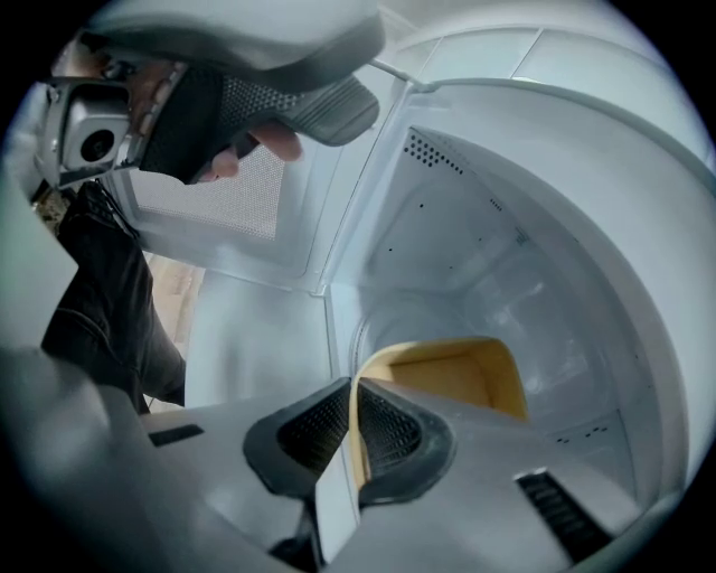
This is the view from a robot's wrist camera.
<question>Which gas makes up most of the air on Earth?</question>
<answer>Nitrogen</answer>
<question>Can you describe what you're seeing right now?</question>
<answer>A gripper is holding a yellow container by its edge inside an open white microwave, while someone's hand grips a device with a camera at the upper left.</answer>
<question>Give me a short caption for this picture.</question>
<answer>Yellow container at an open microwave</answer>
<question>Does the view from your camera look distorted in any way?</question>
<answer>Yes, it has a curved fisheye look with dark corners.</answer>
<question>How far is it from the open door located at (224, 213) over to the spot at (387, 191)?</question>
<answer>159 millimeters</answer>
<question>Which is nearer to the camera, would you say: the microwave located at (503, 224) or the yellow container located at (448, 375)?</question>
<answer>the yellow container</answer>
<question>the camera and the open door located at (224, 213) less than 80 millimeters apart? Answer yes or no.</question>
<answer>no</answer>
